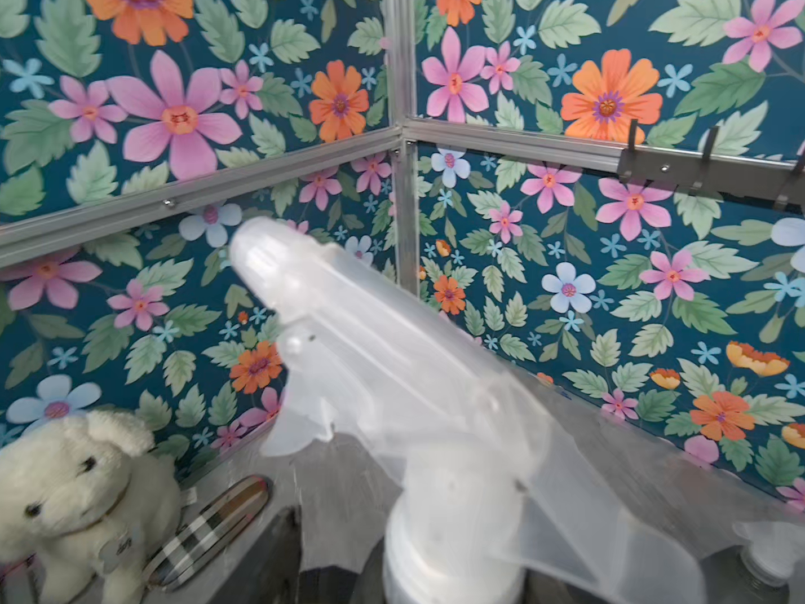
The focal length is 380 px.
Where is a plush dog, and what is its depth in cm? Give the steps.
Location: (76, 499)
Edge pixels: (44, 568), (121, 412)
Apparent size = √((121 − 44)² + (568 − 412)²) = 174 px
Real size ≈ 19.1 cm
Depth = focal length × real size / apparent size = 380 × 19.1 / 174 = 41.7 cm
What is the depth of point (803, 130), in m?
0.37
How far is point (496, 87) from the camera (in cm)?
57.1
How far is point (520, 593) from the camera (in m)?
0.07
